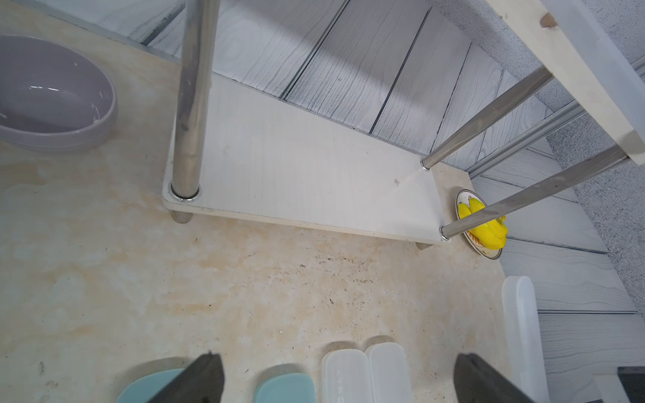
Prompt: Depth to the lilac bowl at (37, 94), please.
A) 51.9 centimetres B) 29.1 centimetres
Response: B

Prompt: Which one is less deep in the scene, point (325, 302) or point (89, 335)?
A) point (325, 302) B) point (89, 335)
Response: B

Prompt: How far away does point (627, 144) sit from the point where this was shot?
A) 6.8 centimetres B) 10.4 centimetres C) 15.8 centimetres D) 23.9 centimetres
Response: D

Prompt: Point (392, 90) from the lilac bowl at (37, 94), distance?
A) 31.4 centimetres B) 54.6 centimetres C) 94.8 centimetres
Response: B

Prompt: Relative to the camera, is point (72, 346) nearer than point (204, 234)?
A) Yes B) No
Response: A

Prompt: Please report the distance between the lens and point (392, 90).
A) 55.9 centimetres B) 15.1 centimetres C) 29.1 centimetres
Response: A

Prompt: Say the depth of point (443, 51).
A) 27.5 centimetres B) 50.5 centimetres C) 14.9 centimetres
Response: B

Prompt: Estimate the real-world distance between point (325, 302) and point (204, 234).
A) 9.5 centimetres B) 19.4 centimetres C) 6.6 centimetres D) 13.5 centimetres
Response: B

